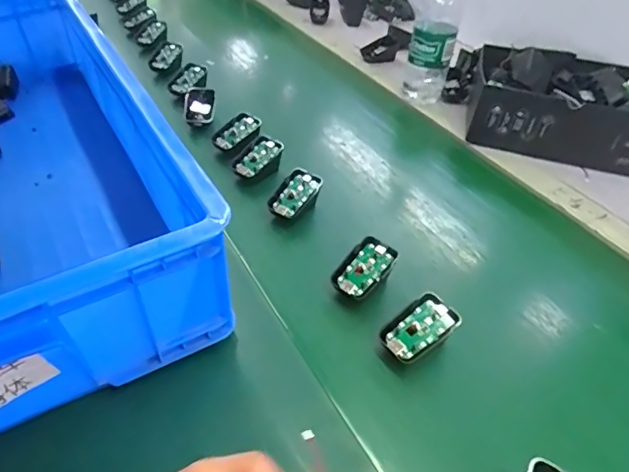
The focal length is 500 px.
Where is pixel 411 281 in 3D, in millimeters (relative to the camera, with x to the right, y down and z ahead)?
(104, 49, 551)

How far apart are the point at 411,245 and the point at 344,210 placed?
9.6cm

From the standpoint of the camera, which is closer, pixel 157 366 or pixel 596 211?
pixel 157 366

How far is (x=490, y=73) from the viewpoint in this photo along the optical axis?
2.513ft

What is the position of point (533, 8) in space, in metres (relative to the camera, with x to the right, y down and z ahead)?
(0.500, -0.523, 1.190)

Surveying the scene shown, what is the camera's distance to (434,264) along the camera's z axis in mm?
571

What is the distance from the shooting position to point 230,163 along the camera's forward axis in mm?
671

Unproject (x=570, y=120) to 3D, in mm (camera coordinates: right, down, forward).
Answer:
(349, -158, 716)

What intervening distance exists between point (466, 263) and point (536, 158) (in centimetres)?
27.7

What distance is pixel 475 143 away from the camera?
77.3 centimetres

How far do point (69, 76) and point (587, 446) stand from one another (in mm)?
901

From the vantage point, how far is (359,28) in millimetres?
1152

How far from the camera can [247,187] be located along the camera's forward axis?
671mm

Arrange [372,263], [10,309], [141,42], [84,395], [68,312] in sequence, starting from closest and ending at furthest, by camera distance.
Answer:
[10,309] → [68,312] → [84,395] → [372,263] → [141,42]

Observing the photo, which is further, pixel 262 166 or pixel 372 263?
pixel 262 166

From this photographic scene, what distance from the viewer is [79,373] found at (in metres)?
0.389

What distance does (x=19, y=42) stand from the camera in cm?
75.2

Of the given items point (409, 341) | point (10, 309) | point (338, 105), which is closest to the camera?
point (10, 309)

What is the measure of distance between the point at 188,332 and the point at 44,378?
11.7 cm

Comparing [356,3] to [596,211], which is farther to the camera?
[356,3]

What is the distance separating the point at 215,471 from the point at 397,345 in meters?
0.246

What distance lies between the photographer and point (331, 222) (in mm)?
609

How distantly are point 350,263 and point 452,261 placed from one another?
12.7 cm
